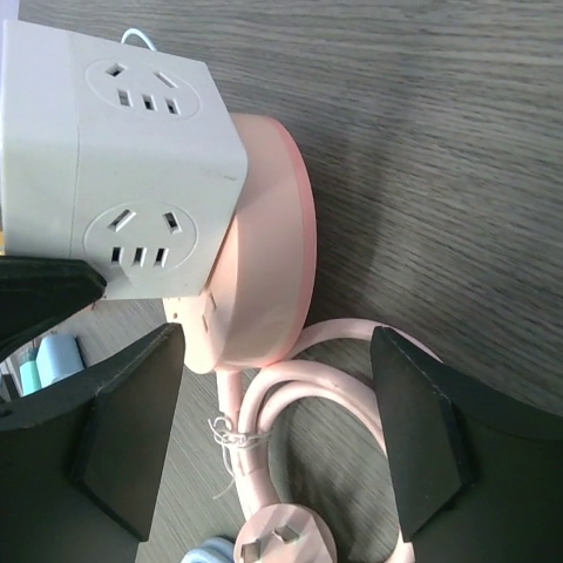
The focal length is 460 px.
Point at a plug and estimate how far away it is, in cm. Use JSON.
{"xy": [284, 533], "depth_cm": 16.4}
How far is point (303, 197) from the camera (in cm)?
14.2
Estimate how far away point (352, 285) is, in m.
0.171
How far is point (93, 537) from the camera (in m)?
0.082
